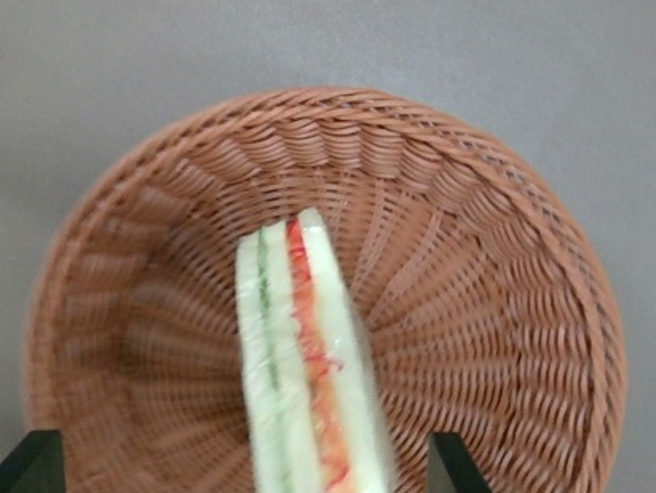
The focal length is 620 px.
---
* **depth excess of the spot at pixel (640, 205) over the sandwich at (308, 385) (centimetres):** 9
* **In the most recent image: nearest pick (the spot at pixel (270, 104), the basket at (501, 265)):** spot at pixel (270, 104)
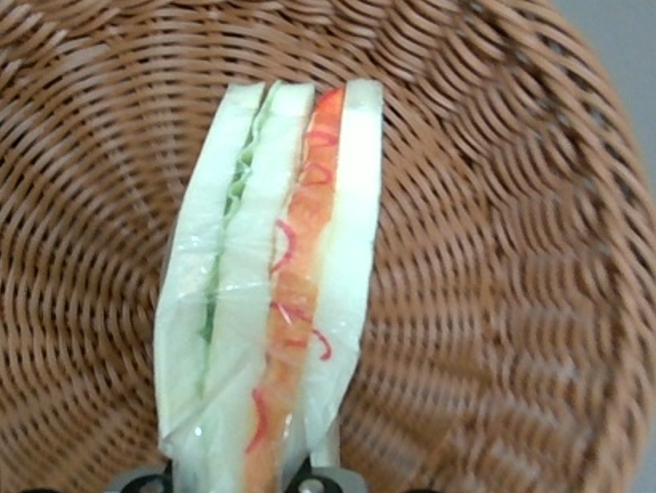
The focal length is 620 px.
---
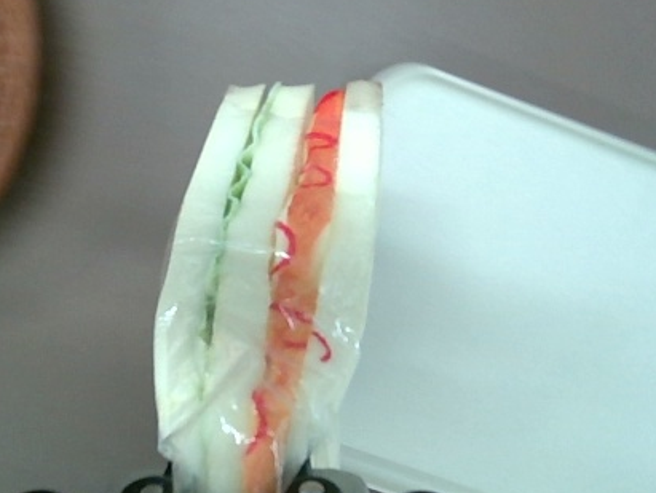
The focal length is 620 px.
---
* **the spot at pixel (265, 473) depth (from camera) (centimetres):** 12
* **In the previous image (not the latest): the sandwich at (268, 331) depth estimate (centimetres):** 13
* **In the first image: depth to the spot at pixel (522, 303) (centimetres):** 33
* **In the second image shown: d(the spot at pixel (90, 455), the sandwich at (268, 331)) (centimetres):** 14
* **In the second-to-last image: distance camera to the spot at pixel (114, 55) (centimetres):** 22
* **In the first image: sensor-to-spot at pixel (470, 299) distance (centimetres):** 34
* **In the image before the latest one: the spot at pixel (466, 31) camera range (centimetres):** 19
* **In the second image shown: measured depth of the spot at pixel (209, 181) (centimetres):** 16
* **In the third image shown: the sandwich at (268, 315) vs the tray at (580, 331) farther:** tray
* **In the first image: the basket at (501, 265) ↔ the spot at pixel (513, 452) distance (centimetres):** 10
